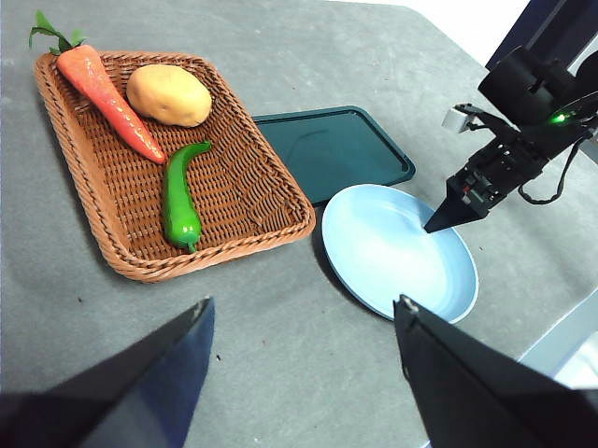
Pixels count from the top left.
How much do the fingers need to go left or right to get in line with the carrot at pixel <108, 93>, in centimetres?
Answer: Left 19.8 centimetres.
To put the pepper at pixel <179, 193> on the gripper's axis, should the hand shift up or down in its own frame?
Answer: Down.
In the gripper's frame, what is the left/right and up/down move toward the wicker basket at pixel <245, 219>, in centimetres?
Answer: Left 6.5 centimetres, down 8.3 centimetres.
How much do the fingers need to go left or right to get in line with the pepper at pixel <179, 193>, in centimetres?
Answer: Left 12.0 centimetres.
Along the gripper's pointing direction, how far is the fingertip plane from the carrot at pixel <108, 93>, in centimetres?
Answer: Approximately 33.2 centimetres.
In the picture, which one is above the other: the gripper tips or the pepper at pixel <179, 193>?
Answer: The pepper at pixel <179, 193>.
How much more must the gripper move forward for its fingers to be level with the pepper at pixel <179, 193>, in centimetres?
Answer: Approximately 27.5 centimetres.
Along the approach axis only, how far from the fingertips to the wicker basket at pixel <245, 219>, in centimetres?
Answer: Approximately 31.3 centimetres.
